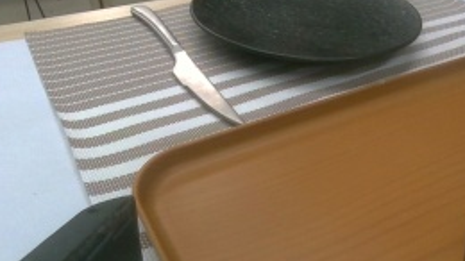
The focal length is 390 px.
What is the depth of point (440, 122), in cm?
26.5
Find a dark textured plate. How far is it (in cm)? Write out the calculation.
Pixel: (294, 16)
Opposite edges: (194, 17), (419, 17)
Apparent size = 419 - 194 = 225 px
Real size ≈ 20.0 cm
Distance = focal length · real size / apparent size = 390 · 20.0 / 225 = 34.7 cm
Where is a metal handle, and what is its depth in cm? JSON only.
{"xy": [142, 13], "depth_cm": 37.7}
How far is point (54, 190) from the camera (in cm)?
21.0
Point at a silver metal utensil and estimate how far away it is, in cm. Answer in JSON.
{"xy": [186, 72], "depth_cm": 30.1}
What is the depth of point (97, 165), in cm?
22.5
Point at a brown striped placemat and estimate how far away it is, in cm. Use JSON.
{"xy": [129, 113], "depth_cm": 26.4}
